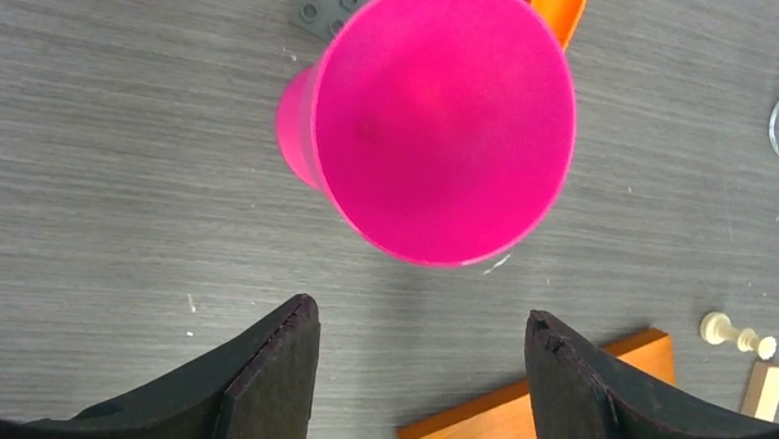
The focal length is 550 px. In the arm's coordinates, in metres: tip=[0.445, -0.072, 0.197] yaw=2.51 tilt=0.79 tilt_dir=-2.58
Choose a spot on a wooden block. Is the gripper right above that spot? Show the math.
Wooden block: at (767, 375)
Going straight down, the gripper lands at: (316, 237)
Gap right in the image ≈ 0.371 m
Gap up in the image ≈ -0.131 m
Image right, in the arm's axes = (cos(yaw), sin(yaw)) = (cos(2.51), sin(2.51)) = (-0.807, 0.590)
Image up, in the arm's axes = (-sin(yaw), cos(yaw)) = (-0.590, -0.807)
Move = gap right × image right + gap up × image up = 0.371 × (-0.807, 0.590) + (-0.131) × (-0.590, -0.807) = (-0.222, 0.325) m
New position = tip + move = (0.445, -0.072) + (-0.222, 0.325) = (0.223, 0.253) m
Length of the move = √((-0.222)² + 0.325²) = 0.394 m
Lined up (within 0.02 m)? 0.394 ≥ 0.02, so no
